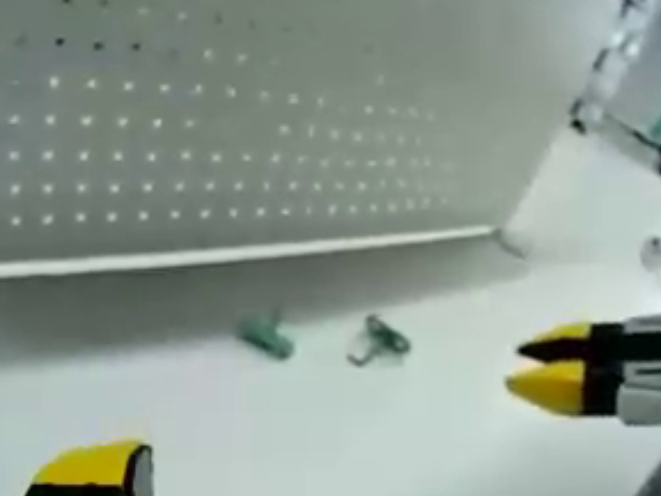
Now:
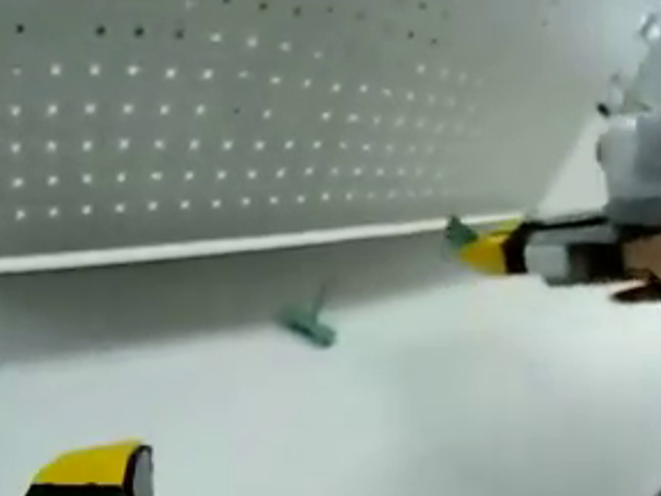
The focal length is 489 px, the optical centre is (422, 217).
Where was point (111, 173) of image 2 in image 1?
[72, 183]
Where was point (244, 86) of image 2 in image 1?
[206, 100]
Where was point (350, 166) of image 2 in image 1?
[308, 180]
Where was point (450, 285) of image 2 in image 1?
[409, 299]
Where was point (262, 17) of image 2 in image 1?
[220, 31]
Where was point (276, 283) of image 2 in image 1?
[236, 296]
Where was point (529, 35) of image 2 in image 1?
[490, 49]
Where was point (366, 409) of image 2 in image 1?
[321, 421]
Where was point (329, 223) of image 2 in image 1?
[290, 237]
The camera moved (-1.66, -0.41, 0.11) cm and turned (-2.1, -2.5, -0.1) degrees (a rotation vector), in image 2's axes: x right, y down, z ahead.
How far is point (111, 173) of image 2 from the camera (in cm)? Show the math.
Same point in image 1: (72, 183)
Lens distortion: too large to triangulate
Depth ≈ 28.1 cm
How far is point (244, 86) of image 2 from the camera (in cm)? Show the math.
Same point in image 1: (206, 100)
Lens distortion: too large to triangulate
Depth ≈ 30.9 cm
